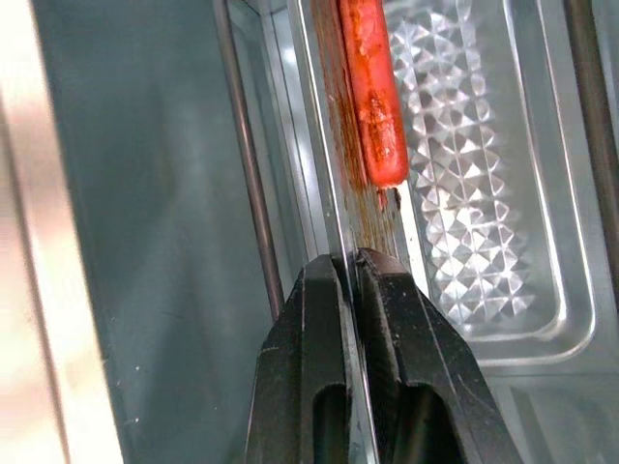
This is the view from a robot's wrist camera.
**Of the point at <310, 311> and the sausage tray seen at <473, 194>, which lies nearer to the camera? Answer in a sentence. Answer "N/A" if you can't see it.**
The point at <310, 311> is closer.

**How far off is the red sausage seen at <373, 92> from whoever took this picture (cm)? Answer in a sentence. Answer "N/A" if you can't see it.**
The camera is 13.1 centimeters from the red sausage seen at <373, 92>.

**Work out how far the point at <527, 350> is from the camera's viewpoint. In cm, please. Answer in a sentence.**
It's about 23.7 centimeters away.

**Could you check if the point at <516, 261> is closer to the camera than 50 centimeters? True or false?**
true

